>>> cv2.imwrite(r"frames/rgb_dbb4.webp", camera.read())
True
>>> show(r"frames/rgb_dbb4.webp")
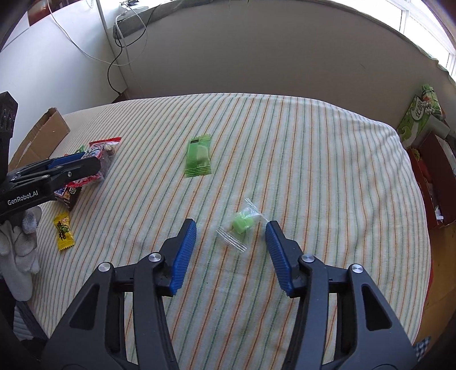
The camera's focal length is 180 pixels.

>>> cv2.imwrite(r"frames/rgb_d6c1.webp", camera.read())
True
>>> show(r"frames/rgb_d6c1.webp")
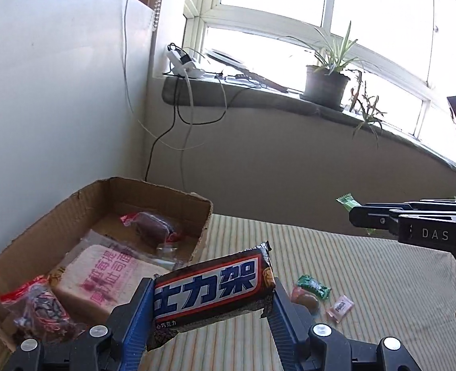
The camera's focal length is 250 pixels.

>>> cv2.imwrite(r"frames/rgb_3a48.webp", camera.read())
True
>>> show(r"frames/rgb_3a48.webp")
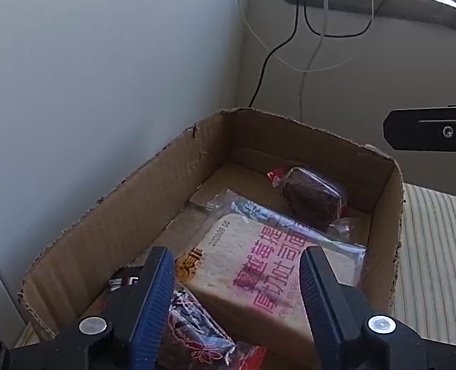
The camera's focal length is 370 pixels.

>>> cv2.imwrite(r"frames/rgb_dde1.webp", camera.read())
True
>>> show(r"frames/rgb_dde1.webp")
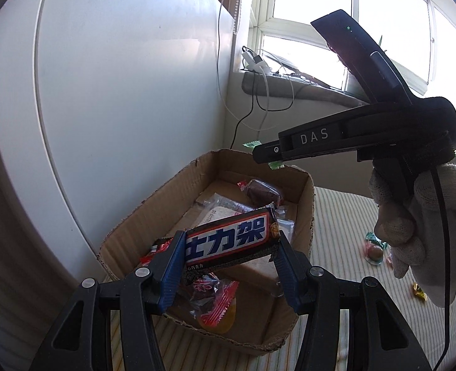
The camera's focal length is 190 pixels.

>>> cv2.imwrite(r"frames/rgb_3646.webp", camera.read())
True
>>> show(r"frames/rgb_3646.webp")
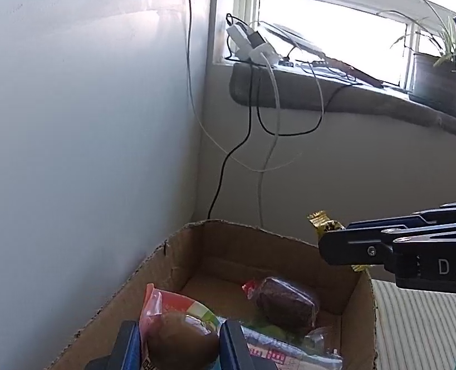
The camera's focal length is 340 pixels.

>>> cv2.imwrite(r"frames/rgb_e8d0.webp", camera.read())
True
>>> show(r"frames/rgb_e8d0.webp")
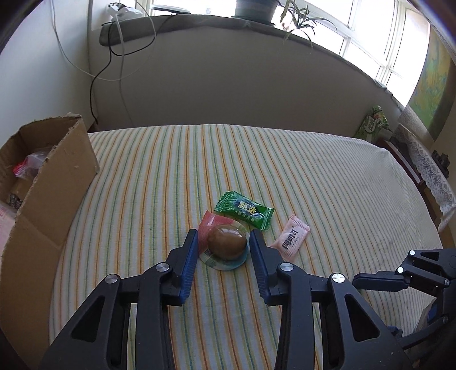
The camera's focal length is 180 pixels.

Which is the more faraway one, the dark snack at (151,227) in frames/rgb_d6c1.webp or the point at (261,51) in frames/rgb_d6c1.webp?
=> The point at (261,51) in frames/rgb_d6c1.webp lies farther out.
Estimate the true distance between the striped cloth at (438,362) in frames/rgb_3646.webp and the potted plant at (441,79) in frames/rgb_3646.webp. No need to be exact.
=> Just about 23 in.
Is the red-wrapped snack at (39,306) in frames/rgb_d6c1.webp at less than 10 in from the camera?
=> Yes
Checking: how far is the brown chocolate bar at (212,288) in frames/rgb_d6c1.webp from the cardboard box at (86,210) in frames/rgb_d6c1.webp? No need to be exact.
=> It comes to 10 in.
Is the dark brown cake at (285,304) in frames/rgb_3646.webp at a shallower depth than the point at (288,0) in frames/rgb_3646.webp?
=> Yes
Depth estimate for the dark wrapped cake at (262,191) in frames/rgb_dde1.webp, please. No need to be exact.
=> I'd estimate 11 in.
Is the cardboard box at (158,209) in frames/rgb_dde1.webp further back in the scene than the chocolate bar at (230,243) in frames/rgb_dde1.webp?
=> Yes
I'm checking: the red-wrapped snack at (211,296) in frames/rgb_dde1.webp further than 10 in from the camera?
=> No
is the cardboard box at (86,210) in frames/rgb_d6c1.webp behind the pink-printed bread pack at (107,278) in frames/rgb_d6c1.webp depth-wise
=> Yes
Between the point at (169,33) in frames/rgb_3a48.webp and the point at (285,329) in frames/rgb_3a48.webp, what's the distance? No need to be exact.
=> That's roughly 11 in.
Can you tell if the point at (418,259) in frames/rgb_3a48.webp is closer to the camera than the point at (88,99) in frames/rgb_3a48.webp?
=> No
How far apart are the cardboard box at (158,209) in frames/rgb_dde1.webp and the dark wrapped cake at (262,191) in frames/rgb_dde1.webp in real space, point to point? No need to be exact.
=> My estimate is 6 in.
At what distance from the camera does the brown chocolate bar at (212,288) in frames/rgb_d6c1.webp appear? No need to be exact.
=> Somewhere near 4 in.
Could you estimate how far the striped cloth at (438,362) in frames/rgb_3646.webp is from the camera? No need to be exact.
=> I'd estimate 10 in.
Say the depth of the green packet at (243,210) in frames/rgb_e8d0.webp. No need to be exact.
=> Around 6 in.
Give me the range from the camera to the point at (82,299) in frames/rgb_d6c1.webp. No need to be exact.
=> Around 7 in.
